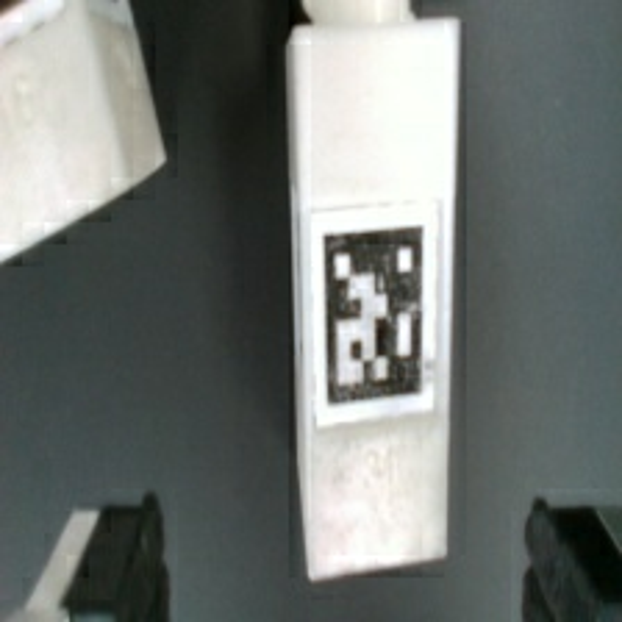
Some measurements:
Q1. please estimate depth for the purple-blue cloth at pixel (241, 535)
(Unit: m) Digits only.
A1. Purple-blue cloth not visible.

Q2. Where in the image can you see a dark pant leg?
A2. Dark pant leg not found.

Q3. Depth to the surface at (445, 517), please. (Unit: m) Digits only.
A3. 0.092

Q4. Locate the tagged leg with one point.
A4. (376, 306)

